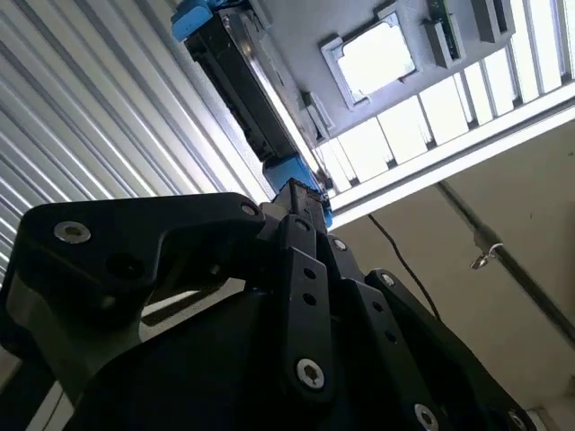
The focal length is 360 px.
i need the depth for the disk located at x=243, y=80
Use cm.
approximately 15.4 centimetres
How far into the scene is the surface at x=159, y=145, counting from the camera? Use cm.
approximately 34.5 centimetres
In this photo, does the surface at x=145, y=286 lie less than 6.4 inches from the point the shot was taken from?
yes
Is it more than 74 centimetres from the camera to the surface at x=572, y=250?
yes
